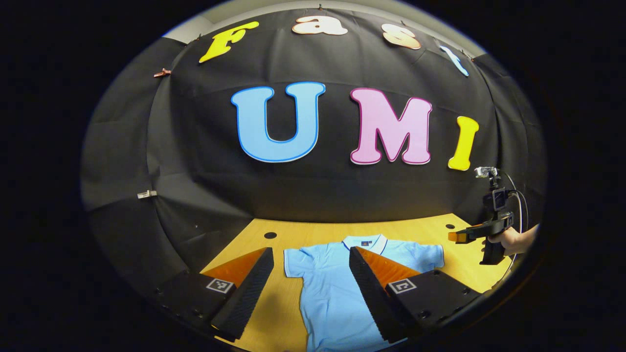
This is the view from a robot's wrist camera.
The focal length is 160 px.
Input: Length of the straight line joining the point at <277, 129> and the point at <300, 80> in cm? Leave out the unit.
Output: 21.2
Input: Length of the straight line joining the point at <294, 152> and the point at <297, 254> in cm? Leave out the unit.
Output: 38.6
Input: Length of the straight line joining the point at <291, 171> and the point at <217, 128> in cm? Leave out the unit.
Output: 34.6
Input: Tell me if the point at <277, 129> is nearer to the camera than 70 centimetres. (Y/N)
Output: Y
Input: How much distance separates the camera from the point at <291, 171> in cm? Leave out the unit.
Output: 55.1
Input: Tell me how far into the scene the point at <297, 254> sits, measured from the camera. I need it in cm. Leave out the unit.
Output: 46.3
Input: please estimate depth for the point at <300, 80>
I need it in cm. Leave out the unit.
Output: 43.8
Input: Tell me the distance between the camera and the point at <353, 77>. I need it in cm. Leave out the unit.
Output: 43.4
